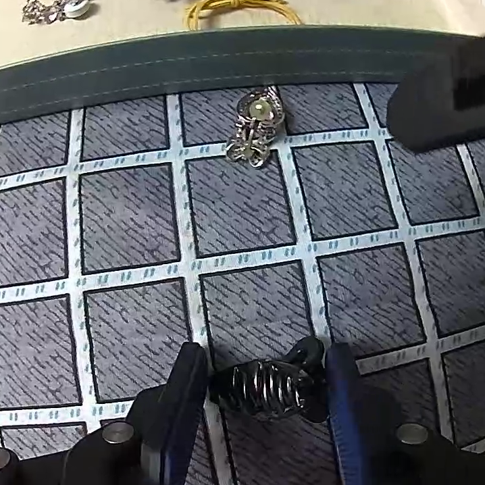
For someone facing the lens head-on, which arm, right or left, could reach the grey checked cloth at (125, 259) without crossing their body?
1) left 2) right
2
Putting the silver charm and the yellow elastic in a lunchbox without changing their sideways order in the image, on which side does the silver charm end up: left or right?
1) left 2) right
1
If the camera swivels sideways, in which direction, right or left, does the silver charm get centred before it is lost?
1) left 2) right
1
